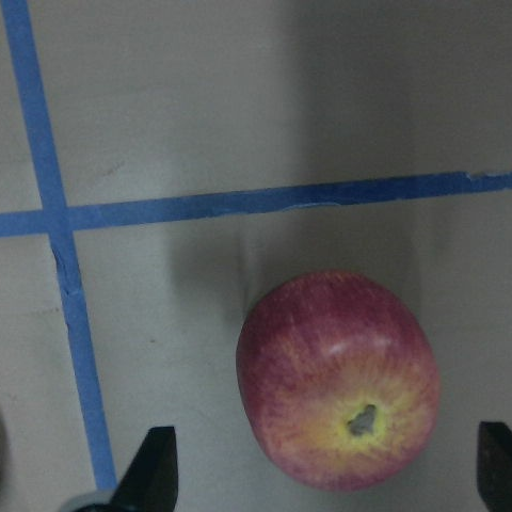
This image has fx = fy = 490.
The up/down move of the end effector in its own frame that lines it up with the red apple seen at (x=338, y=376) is 19 mm up.
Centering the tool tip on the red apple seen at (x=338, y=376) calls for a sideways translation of 5 mm to the right.
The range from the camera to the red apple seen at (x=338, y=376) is 162 mm.
